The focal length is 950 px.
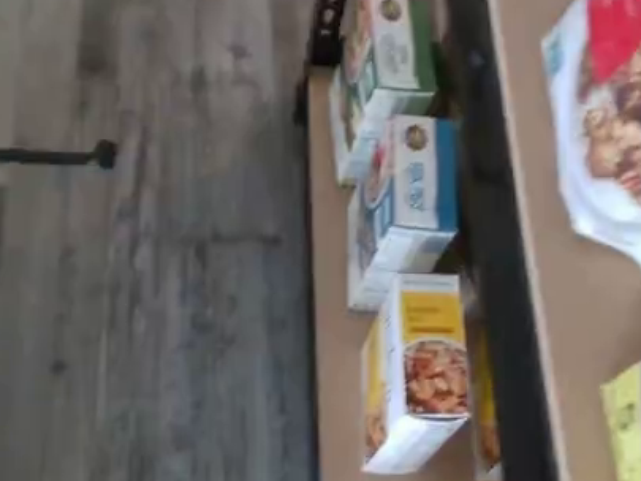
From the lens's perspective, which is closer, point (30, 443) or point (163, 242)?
point (30, 443)

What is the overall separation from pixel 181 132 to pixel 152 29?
6.57 inches

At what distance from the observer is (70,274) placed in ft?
3.67

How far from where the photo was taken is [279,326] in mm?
1116

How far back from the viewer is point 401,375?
81.8cm

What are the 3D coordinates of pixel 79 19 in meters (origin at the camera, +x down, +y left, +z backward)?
(-0.291, 0.315, -1.286)

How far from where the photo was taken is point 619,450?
0.32 meters

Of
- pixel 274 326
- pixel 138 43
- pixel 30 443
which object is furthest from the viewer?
pixel 138 43

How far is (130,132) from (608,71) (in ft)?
3.08

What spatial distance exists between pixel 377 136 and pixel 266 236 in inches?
9.05

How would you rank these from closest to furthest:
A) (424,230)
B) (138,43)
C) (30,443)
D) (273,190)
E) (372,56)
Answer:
(424,230), (372,56), (30,443), (273,190), (138,43)

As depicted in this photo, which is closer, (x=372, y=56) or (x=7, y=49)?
(x=372, y=56)

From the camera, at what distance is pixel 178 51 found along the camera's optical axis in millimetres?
1280

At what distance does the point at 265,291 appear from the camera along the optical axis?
1.14m

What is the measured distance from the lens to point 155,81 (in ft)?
4.12

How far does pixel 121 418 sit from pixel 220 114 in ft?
1.34

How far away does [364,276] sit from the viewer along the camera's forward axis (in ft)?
3.19

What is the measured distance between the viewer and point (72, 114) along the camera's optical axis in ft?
4.00

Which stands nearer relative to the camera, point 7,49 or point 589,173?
point 589,173

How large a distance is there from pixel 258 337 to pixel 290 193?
0.20 metres

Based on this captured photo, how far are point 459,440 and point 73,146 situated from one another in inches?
23.06

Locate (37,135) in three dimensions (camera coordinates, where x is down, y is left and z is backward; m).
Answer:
(-0.129, 0.343, -1.199)

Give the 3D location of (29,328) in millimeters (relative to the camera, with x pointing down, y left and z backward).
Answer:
(95, 316, -1084)
